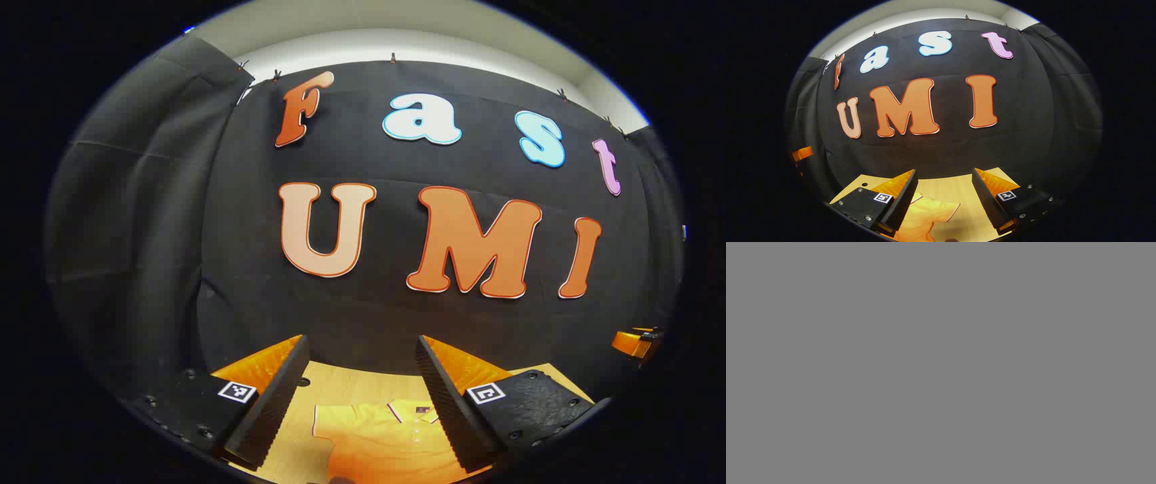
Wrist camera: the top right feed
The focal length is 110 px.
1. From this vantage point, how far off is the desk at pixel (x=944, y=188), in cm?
51.7 centimetres.
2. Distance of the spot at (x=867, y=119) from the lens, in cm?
It's about 51.5 centimetres away.
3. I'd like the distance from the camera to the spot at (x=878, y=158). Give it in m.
0.580 metres, roughly.
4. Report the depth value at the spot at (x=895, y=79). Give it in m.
It's roughly 0.468 metres from the lens.
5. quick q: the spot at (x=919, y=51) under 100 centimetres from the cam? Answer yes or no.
Yes.
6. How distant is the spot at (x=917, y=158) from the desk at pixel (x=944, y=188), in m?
Looks like 0.253 metres.
